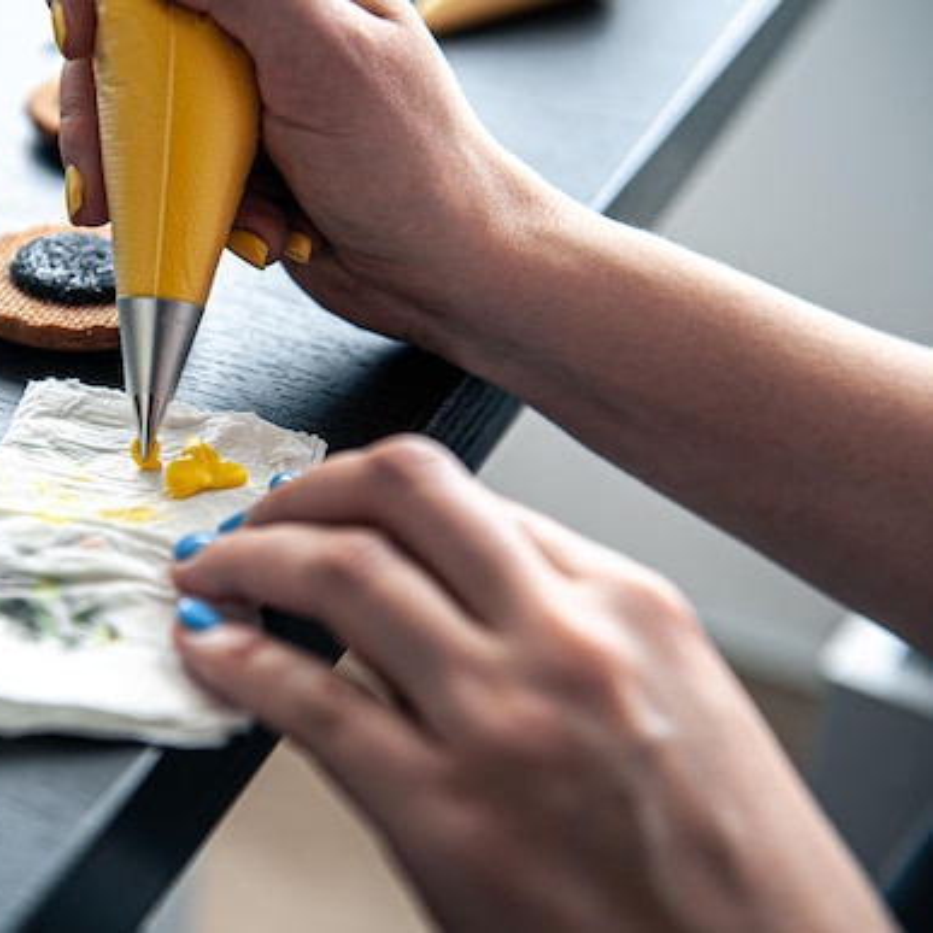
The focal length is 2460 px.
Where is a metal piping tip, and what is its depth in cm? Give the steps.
Location: (155, 358)
Endpoints: (143, 459), (162, 300)
Span in pixels = √((162 − 143)² + (459 − 300)²) = 160 px
True span ≈ 3.8 cm
Distance from the camera = focal length × true span / span in pixels = 2460 × 3.8 / 160 = 58.4 cm
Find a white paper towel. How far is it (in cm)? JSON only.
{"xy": [78, 574], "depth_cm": 52.8}
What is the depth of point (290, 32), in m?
0.578
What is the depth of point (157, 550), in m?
0.537
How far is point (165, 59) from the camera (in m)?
0.570
